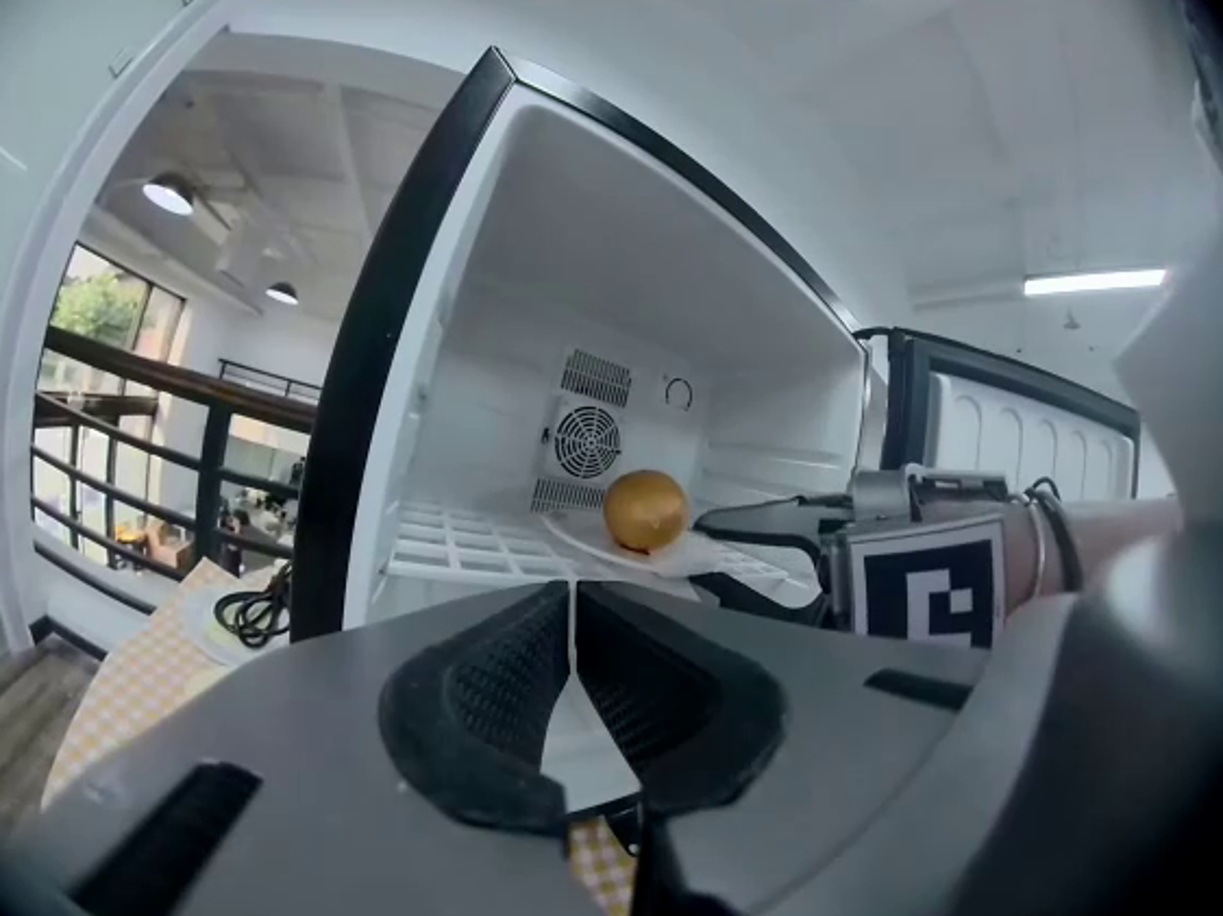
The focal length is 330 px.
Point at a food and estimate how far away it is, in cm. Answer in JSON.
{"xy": [647, 510], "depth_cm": 24.3}
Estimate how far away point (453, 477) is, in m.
0.31
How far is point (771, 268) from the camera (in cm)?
20.9
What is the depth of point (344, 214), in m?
3.11
